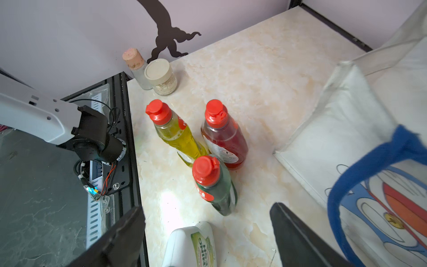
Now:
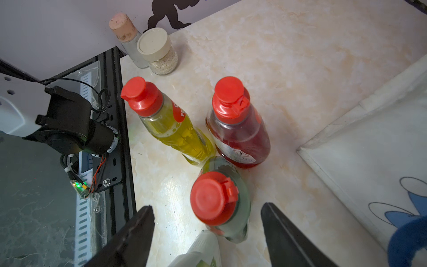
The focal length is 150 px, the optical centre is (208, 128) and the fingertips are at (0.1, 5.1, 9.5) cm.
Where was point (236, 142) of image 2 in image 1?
[221, 141]
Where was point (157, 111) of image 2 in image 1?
[168, 122]
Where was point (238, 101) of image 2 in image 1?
[220, 113]
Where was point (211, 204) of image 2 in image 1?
[204, 169]
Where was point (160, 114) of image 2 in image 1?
[169, 123]
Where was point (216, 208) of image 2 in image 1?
[207, 171]
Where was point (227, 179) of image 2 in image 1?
[213, 157]
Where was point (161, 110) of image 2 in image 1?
[170, 121]
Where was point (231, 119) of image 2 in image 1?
[217, 125]
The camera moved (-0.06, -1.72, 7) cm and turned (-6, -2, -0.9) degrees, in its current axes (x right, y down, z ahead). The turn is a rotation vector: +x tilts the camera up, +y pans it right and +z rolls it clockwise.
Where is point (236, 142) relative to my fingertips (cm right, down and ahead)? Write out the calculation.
Same point in image 1: (221, 141)
Lens distortion: small, but non-square pixels can throw off triangulation
Depth ≈ 14.1 cm
Right of the camera = (x - centre x) · depth / focal length = (236 - 208) · 14.1 / 150 = 2.6 cm
Down from the camera = (y - centre y) · depth / focal length = (142 - 128) · 14.1 / 150 = 1.3 cm
Offset = (right, down, depth) - fingertips = (2.6, 1.3, 14.1) - (0.1, 5.1, 9.5) = (2.5, -3.8, 4.6) cm
Between the fingers? no
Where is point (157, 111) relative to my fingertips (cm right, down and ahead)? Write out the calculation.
Same point in image 1: (168, 122)
Lens distortion: small
With the camera's turn undone = (168, 122) rotated by (6, 2, 0.9) degrees = (173, 106)
Shift in x = 173 - 157 = 16 px
Pixels from centre = 173 - 208 = -35 px
Depth = (focal length · move right - pixels from centre · move ahead) / shift = (150 · (-0.06) - (-35) · 7) / 16 = (-9 - (-245)) / 16 = 236 / 16 = 14.8 cm
Right of the camera = (x - centre x) · depth / focal length = (157 - 208) · 14.8 / 150 = -5.0 cm
Down from the camera = (y - centre y) · depth / focal length = (111 - 128) · 14.8 / 150 = -1.7 cm
Offset = (right, down, depth) - fingertips = (-5.0, -1.7, 14.8) - (0.1, 5.1, 9.5) = (-5.1, -6.8, 5.3) cm
Between the fingers? no
